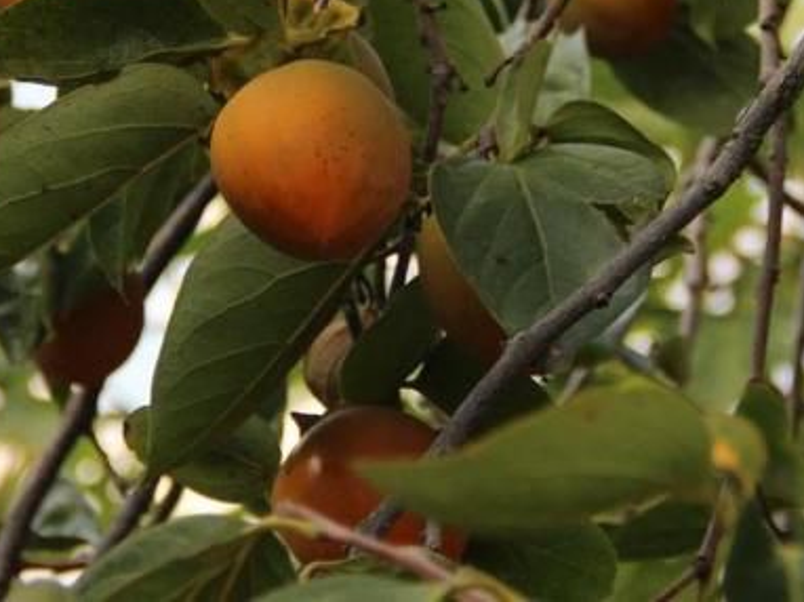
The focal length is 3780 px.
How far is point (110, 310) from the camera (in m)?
1.45
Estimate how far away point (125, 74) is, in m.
1.21
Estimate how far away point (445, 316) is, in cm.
127.9
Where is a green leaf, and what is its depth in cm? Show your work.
Position in the image: (560, 464)
Opposite edges: (388, 495), (708, 434)
Span in the image = √((708 − 388)² + (495 − 434)²) = 326 px
Real span ≈ 8.1 cm
Depth = focal length × real span / span in the image = 3780 × 8.1 / 326 = 93.9 cm
